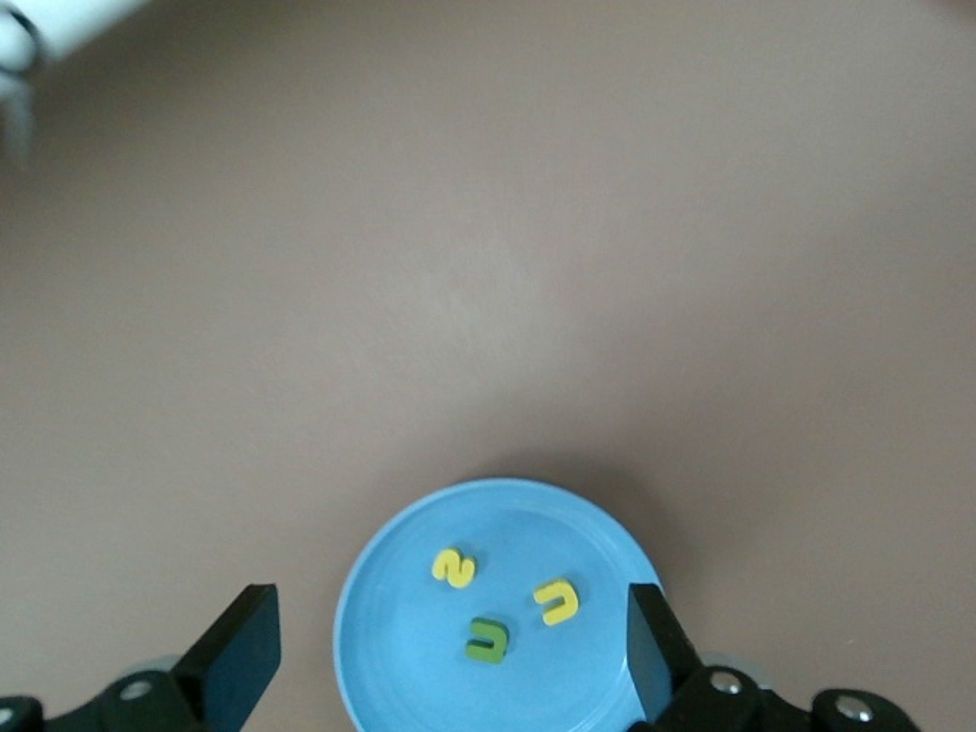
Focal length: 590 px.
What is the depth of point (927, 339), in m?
0.36
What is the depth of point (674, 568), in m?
0.37
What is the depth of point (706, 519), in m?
0.36
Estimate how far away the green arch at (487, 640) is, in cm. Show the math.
Real span: about 2.5 cm
Opposite edges: (483, 662), (491, 622)
Apparent span = sqrt((491 - 483)^2 + (662 - 622)^2) = 41 px
Depth = focal length * real span / apparent span = 590 * 2.5 / 41 = 36.0 cm
